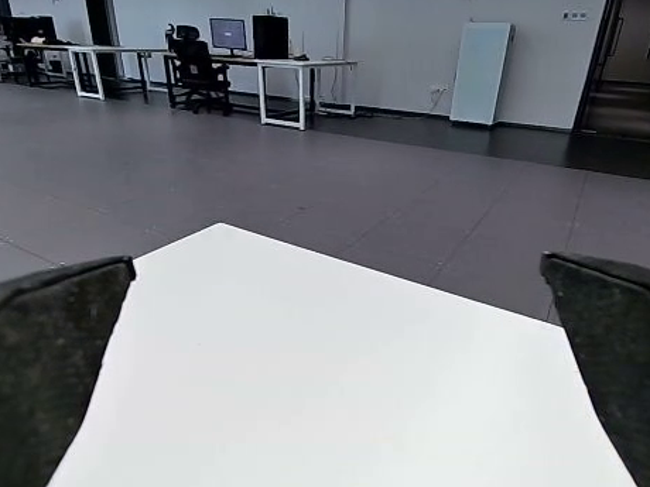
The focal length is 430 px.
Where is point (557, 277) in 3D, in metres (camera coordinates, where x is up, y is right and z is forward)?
(-0.007, 0.049, 0.086)

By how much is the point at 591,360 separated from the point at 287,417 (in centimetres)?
29.3

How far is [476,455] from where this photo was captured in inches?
11.54

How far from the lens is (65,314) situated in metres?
0.080

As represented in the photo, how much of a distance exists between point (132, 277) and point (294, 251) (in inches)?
20.21

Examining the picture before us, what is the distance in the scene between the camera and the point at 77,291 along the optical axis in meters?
0.083

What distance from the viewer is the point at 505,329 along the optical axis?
433mm

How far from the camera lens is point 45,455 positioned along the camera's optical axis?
75mm

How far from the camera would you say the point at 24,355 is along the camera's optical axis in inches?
2.76

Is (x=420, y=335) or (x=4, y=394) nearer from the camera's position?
(x=4, y=394)

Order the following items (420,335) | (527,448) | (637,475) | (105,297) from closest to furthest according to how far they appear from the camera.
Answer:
(637,475) → (105,297) → (527,448) → (420,335)

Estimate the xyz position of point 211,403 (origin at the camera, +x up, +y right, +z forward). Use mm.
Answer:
(-128, -90, 348)

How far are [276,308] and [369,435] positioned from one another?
0.652 ft

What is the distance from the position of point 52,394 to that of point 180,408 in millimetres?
294

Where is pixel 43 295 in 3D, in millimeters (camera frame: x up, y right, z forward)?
(-9, -46, 75)

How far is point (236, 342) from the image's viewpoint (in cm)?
42.3

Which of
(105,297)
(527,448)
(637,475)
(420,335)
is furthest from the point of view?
(420,335)

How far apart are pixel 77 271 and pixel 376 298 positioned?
0.430m

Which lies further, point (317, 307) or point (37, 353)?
point (317, 307)

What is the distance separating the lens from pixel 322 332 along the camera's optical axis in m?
0.437

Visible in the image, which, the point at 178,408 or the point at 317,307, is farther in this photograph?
the point at 317,307

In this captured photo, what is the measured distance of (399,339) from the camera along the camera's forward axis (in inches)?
16.59

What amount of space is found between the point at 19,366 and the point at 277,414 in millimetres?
290
